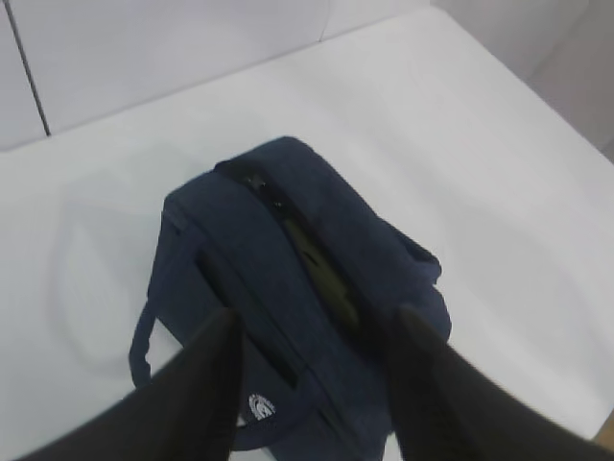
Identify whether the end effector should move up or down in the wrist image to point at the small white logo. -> down
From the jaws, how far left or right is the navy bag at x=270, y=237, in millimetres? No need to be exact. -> left 28 millimetres
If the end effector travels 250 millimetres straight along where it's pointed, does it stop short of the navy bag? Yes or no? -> no
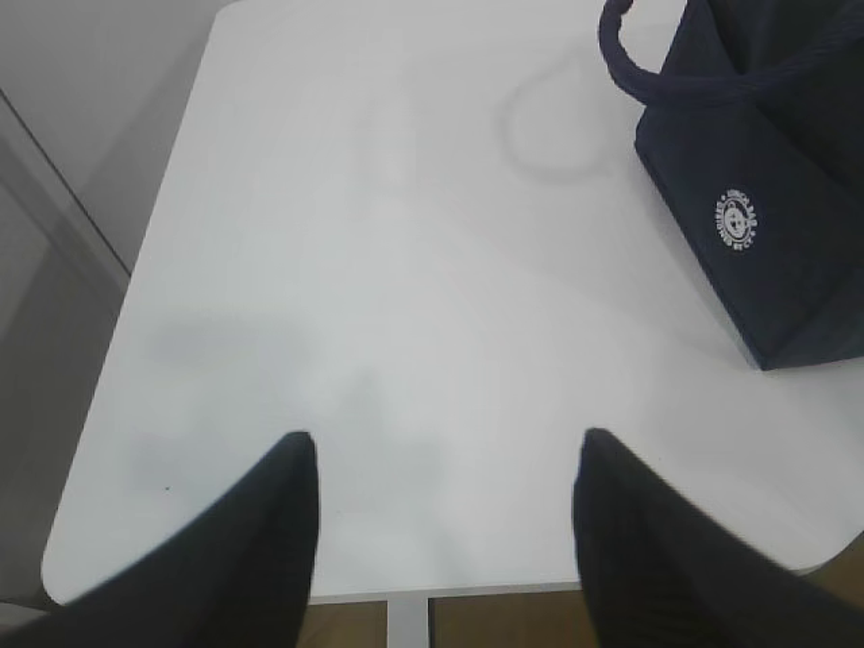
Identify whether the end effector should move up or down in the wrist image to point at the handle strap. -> up
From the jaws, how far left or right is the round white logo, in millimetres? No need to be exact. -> right 163 millimetres
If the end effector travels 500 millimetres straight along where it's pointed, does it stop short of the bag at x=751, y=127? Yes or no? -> no
